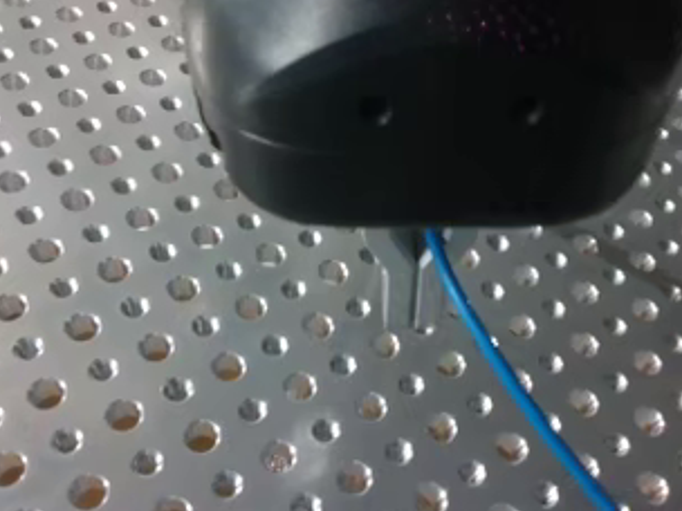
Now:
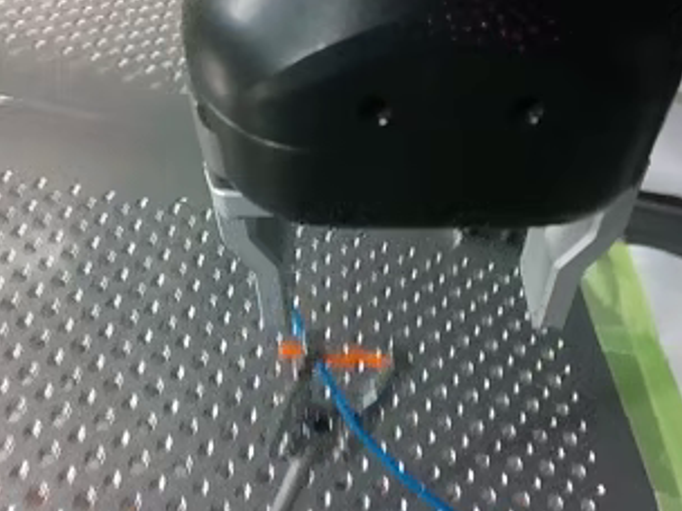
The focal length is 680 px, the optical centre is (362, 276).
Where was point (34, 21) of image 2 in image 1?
out of view
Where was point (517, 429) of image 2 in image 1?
out of view
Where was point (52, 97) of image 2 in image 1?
out of view
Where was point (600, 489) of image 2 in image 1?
out of view
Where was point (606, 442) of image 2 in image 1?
out of view
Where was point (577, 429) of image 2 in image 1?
out of view
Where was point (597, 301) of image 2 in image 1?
out of view
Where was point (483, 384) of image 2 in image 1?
out of view
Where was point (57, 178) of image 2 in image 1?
out of view
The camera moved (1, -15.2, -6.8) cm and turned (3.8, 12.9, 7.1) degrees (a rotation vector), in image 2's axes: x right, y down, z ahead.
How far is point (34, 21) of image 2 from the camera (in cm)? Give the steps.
In image 1: out of view, so can't triangulate
Depth ≈ 51.7 cm
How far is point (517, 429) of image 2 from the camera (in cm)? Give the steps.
In image 1: out of view, so can't triangulate
Depth ≈ 39.8 cm
